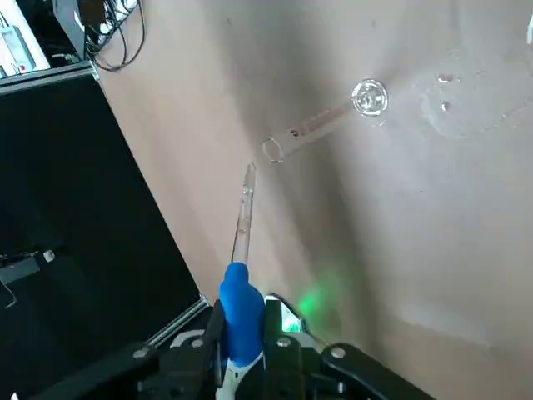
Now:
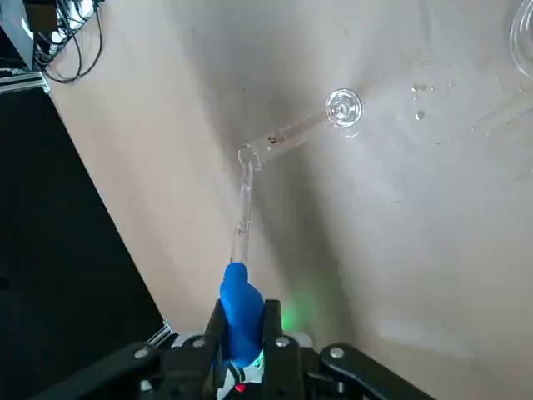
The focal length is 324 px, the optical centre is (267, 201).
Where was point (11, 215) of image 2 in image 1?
[66, 192]
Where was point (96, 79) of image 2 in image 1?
[138, 69]
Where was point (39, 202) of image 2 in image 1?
[89, 181]
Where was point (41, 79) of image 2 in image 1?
[91, 67]
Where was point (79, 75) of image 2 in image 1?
[124, 64]
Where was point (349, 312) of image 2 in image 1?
[371, 296]
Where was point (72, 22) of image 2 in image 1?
[117, 13]
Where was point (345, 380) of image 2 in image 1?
on the gripper
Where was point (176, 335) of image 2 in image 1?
[210, 309]
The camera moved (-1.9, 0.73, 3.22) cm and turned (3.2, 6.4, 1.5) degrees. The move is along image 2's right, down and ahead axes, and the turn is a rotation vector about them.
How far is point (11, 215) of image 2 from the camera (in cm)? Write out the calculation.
Match in image 1: (66, 192)
Lens distortion: small
With the camera's turn undone = (66, 192) rotated by (-3.2, -6.4, -1.5) degrees = (12, 216)
Parallax in x = 12 − 11 = 1 px, too small to triangulate
Depth by eye ≈ 112.5 cm
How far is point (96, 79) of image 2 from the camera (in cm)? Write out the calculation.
Match in image 1: (138, 69)
Lens distortion: small
With the camera's turn undone = (138, 69) rotated by (-3.2, -6.4, -1.5) degrees = (94, 87)
Parallax in y = 87 − 79 = 8 px, too small to triangulate
Depth by eye ≈ 94.9 cm
